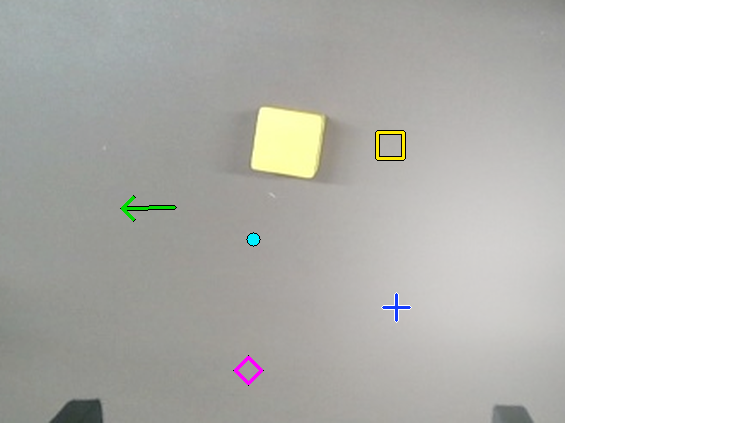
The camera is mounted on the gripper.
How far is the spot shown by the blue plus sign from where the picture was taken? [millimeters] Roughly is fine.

574 mm.

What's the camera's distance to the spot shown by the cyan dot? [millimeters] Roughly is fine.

580 mm.

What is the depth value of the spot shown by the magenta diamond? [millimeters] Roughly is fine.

599 mm.

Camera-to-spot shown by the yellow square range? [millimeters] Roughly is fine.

553 mm.

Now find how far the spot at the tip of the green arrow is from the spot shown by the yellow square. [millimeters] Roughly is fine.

238 mm.

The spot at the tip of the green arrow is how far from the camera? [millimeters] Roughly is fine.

589 mm.

